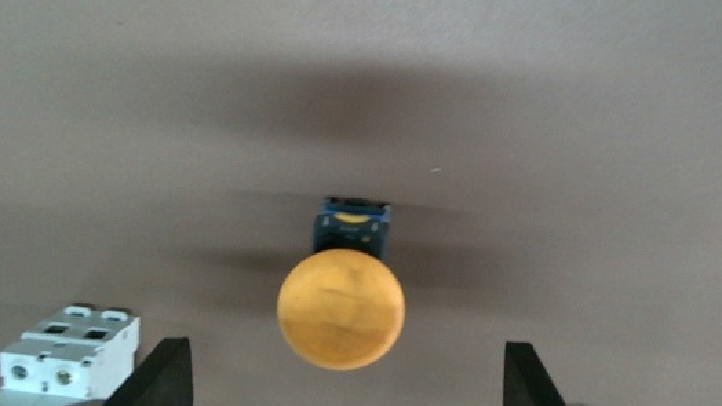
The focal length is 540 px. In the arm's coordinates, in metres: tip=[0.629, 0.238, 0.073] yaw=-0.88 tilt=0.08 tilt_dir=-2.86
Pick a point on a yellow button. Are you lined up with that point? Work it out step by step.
Yellow button: at (339, 300)
Where the gripper would land: (352, 355)
Offset right in the image ≈ -0.005 m
Offset up in the image ≈ 0.018 m
Image right, in the arm's axes = (cos(yaw), sin(yaw)) = (cos(-0.88), sin(-0.88)) = (0.637, -0.771)
Image up, in the arm's axes = (-sin(yaw), cos(yaw)) = (0.771, 0.637)
Move = offset right · image right + offset up · image up = -0.005 · (0.637, -0.771) + 0.018 · (0.771, 0.637) = (0.011, 0.015) m
Goal = tip + move = (0.629, 0.238) + (0.011, 0.015) = (0.640, 0.253) m
Length of the move = √(0.011² + 0.015²) = 0.019 m
Lined up (within 0.02 m)? 0.019 < 0.02, so yes
